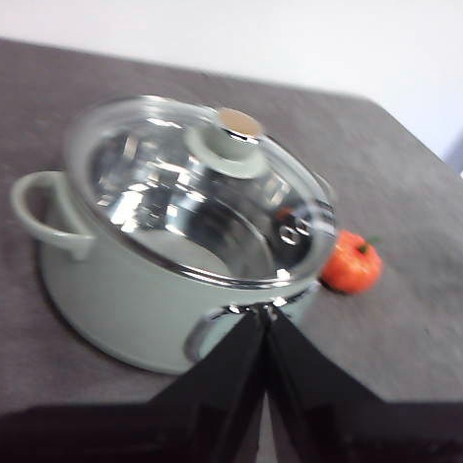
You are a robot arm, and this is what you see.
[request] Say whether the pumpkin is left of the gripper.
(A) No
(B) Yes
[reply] (A)
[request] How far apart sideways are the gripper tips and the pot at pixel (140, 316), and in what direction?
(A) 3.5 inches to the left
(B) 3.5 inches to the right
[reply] (A)
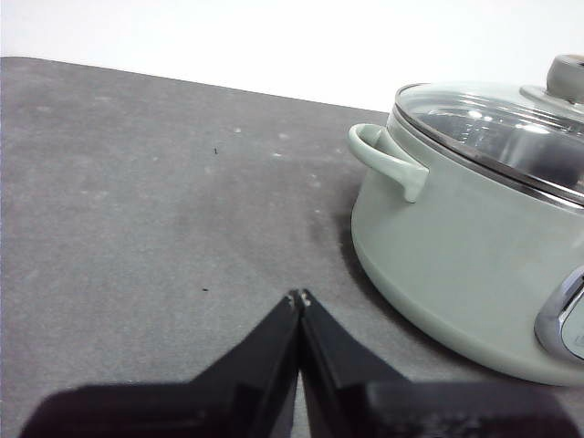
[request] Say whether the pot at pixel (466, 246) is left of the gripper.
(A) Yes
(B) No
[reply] (B)
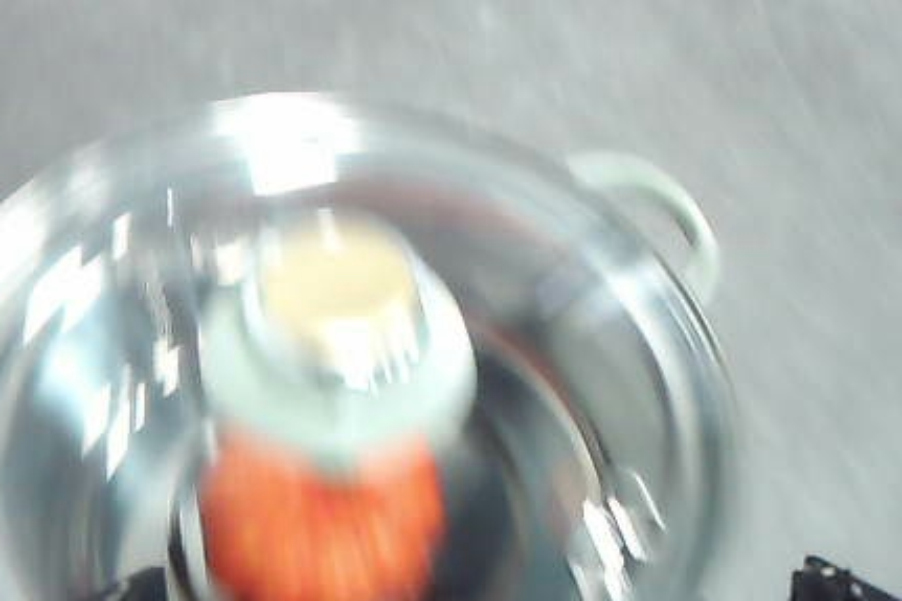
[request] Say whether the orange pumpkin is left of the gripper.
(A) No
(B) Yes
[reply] (B)
